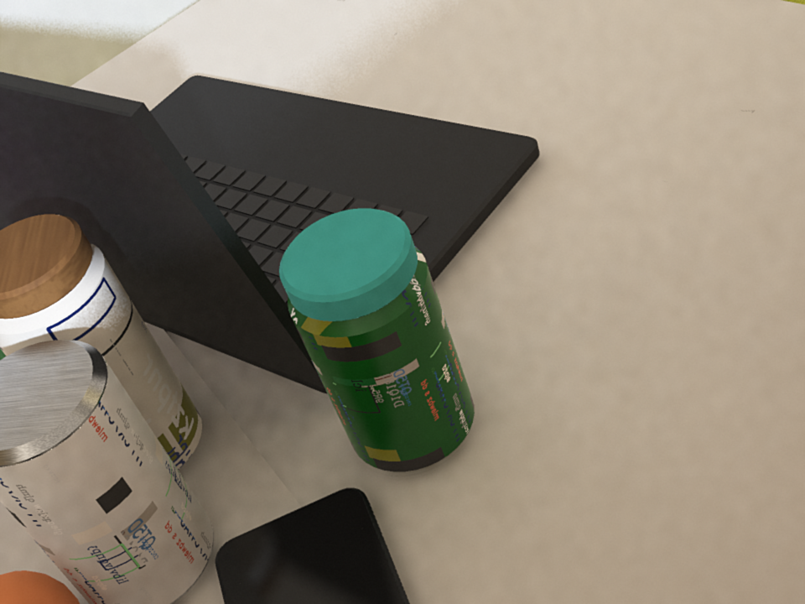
- the camera and the point at [67, 382] less than 30 cm apart? Write 1 for yes and 0 for no.
- 0
- Can you tell how far the laptop seen at [255, 184] is from the camera, in cm?
- Maybe 69.5 cm.
- The point at [263, 108] and the point at [29, 457]: which of them is farther from the lens?
- The point at [263, 108], it's more distant.
- Find the depth of the jar seen at [378, 338]. (in cm)
- Estimated at 44.5 cm.
- Is the point at [279, 103] more than 40 cm from where the picture was taken? Write 1 for yes and 0 for no.
- 1
